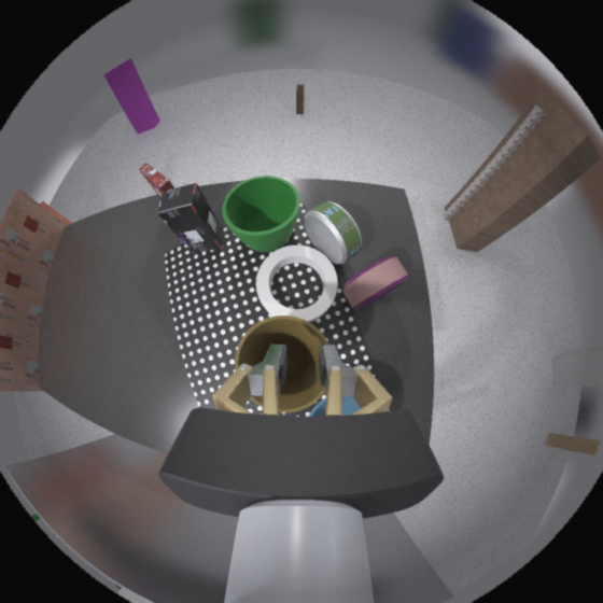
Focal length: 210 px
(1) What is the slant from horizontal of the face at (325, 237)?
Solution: 90°.
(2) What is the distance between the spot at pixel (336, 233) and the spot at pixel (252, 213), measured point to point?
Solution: 0.162 meters.
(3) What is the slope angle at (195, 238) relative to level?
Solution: 90°.
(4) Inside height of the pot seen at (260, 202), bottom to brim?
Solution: 0.068 meters.
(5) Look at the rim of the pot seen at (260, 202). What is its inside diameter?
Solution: 0.096 meters.
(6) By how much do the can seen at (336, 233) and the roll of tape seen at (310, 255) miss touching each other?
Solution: 0.006 meters.
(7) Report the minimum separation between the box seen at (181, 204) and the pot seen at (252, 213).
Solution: 0.022 meters.
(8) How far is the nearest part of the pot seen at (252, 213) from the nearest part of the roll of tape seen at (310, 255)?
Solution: 0.007 meters.
